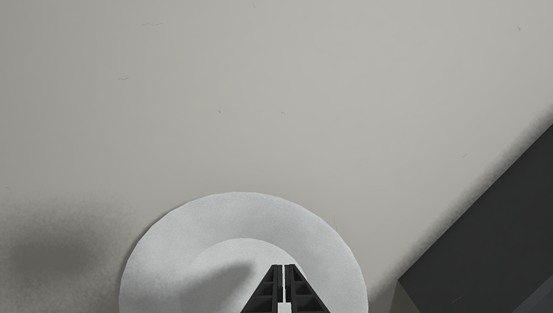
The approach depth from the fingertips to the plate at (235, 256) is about 39 millimeters.
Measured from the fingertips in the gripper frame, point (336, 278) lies 33 millimeters right, 20 millimeters down and 31 millimeters forward.
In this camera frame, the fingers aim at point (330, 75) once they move up.
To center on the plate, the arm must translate left.
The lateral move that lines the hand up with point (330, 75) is 28 millimeters right.
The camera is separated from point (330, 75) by 181 millimeters.
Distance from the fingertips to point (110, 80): 150 millimeters.
